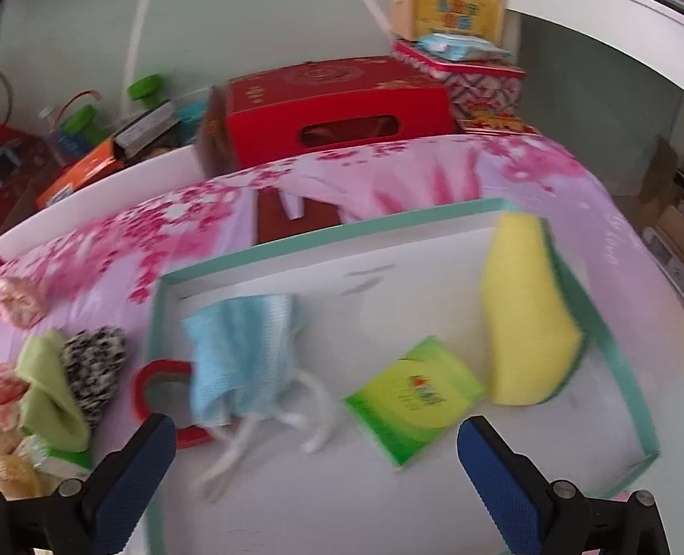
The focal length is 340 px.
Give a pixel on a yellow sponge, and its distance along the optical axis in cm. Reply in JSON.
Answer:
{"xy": [524, 326], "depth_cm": 13.8}

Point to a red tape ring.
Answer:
[156, 380]

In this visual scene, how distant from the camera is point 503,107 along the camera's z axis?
0.538 m

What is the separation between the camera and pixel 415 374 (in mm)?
171

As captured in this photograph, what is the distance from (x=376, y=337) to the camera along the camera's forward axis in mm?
217

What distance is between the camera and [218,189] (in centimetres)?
35.5

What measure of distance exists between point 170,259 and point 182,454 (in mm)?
184

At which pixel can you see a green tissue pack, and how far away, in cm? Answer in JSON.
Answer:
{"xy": [414, 397], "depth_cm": 16.3}

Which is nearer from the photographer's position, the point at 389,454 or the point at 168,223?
the point at 389,454

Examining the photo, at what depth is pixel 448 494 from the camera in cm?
14.8

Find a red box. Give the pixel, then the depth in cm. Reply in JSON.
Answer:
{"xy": [334, 111], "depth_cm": 43.7}

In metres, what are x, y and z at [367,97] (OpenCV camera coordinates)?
(0.040, -0.259, 0.436)

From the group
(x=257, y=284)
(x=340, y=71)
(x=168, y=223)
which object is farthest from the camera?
(x=340, y=71)

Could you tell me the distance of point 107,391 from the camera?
0.615 ft

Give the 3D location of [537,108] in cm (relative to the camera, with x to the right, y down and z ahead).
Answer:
(55.5, -49.2, 75.5)

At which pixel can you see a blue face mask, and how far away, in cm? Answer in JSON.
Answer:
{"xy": [242, 352], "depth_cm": 17.8}

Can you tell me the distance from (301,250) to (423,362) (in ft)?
0.414

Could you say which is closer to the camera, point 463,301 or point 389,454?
point 389,454

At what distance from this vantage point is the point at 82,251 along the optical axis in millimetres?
317

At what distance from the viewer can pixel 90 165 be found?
1.174 feet

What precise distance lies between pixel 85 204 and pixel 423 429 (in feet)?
1.578

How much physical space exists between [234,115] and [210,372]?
377 mm
